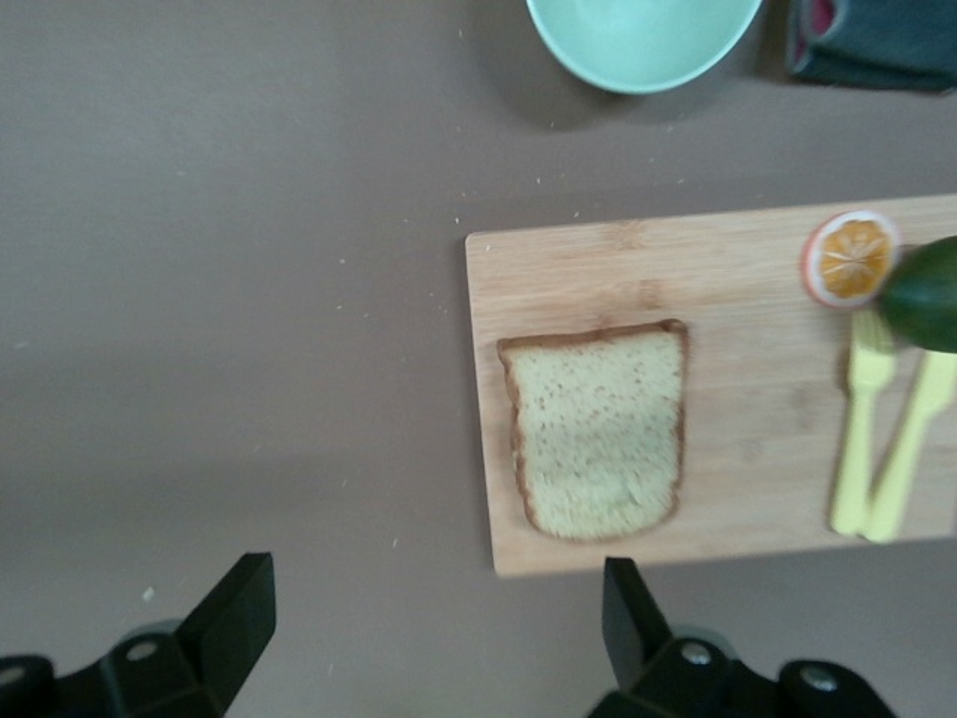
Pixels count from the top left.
<question>the fingertips are the origin. camera axes are x right, y down, z forward. where is the plain brown bread slice, in centimeters?</question>
<answer>(8.2, -3.7, 20.1)</answer>
